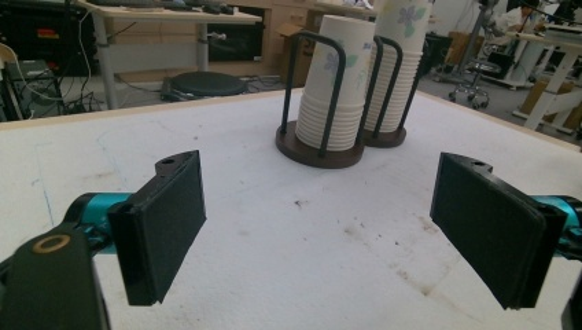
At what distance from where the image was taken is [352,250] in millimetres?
225

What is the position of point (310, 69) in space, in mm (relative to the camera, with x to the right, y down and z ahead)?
(21, -100, 312)

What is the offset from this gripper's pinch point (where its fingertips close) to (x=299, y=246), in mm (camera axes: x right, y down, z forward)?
(-3, 53, 108)

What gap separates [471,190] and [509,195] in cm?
1.4

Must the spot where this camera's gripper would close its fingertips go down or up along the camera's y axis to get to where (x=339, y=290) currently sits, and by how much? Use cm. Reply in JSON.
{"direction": "down", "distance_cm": 7.4}

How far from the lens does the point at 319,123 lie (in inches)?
12.46

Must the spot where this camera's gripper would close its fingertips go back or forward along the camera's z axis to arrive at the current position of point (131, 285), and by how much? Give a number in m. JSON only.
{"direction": "back", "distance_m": 0.045}

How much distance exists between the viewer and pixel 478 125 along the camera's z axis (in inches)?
20.74

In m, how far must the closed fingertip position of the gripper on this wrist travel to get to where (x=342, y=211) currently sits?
0.16

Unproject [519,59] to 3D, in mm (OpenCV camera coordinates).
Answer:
(3097, -1423, 4006)

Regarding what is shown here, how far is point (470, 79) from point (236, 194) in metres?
4.31

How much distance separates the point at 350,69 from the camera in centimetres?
29.1

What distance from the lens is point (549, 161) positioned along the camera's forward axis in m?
0.43

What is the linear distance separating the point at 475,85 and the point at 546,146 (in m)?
3.41

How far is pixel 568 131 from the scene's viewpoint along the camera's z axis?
8.710 feet

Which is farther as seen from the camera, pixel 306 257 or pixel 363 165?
pixel 363 165

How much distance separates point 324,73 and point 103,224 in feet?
0.85

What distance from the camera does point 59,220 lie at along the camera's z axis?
8.35 inches

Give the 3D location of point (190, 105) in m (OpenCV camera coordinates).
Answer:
(-0.148, -0.087, 0.435)

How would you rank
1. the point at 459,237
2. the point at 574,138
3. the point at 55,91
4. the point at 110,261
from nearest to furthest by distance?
the point at 459,237 < the point at 110,261 < the point at 55,91 < the point at 574,138

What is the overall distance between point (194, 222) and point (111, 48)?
6.433 feet

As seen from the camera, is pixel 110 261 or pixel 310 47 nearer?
pixel 110 261

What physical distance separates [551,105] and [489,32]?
185.9 cm

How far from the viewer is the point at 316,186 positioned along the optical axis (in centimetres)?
29.4

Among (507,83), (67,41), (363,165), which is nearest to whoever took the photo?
(363,165)

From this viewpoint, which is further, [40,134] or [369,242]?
[40,134]

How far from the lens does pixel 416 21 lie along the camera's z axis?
340mm
